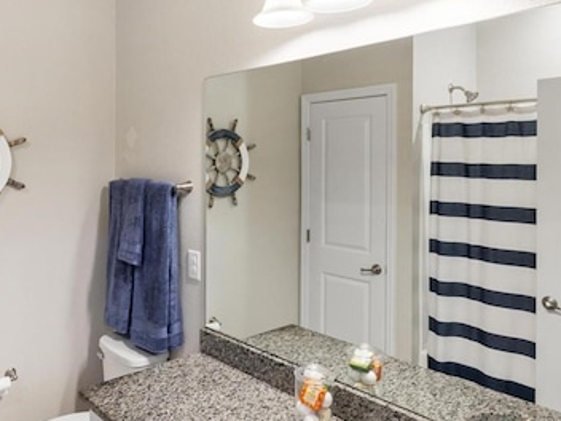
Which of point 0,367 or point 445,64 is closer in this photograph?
point 445,64

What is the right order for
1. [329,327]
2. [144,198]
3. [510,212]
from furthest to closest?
[144,198]
[329,327]
[510,212]

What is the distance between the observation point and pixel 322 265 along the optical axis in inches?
61.3

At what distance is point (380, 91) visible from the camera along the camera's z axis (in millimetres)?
1349

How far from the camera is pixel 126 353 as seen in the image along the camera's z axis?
2.03m

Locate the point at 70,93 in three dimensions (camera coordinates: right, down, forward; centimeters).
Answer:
(-97, -54, 212)

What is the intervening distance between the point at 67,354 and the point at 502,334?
1835mm

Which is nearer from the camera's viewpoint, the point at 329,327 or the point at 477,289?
the point at 477,289

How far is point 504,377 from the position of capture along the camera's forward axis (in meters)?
1.21

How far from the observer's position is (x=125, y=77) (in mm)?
2201

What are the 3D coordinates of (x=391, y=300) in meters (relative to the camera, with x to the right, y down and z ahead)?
(0.29, 0.24, 1.39)

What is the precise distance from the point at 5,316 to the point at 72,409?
58cm

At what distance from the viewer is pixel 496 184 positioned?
1194mm

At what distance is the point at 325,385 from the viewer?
1.42m

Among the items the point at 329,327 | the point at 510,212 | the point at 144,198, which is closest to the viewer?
the point at 510,212

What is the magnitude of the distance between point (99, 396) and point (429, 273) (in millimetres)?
993

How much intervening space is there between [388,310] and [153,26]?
58.6 inches

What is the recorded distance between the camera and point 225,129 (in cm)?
176

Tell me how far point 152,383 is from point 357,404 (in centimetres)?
62

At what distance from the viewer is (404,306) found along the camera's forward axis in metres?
1.37

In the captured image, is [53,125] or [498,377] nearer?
[498,377]

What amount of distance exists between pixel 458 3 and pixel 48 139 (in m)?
1.71

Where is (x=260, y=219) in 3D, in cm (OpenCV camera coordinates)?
(-8, 3, 170)
